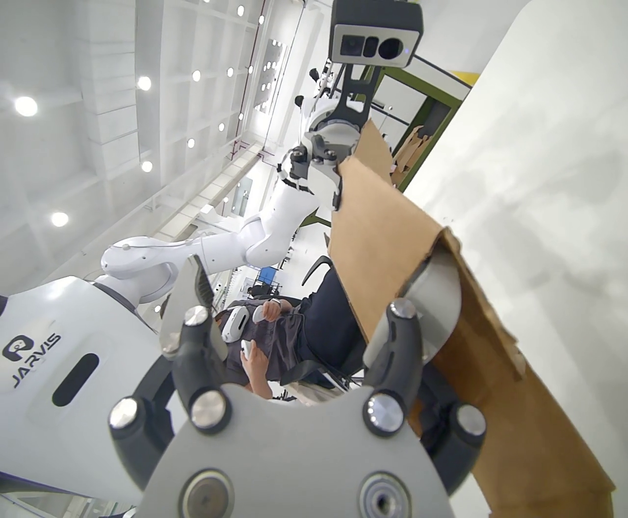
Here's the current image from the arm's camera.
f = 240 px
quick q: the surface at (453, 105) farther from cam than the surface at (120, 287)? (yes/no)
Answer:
yes
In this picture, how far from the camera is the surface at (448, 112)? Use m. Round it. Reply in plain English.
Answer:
The scene depth at the surface at (448, 112) is 0.76 m.
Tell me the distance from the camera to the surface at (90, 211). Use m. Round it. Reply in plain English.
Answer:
In camera coordinates, the surface at (90, 211) has a depth of 3.97 m.
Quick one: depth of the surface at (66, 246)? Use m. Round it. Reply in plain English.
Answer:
The range from the camera to the surface at (66, 246) is 3.72 m.
